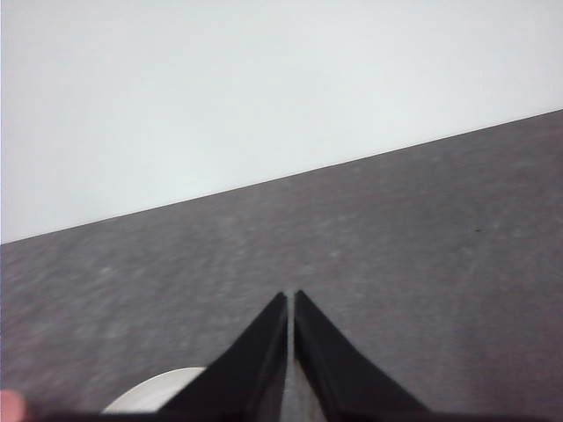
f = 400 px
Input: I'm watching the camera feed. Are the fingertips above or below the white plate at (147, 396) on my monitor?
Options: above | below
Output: above
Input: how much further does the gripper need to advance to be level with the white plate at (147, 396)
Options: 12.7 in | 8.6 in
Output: 8.6 in
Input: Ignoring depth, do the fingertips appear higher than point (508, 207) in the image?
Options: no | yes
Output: no
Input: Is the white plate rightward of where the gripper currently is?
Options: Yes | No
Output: No
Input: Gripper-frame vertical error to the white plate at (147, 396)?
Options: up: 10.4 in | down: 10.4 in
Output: down: 10.4 in
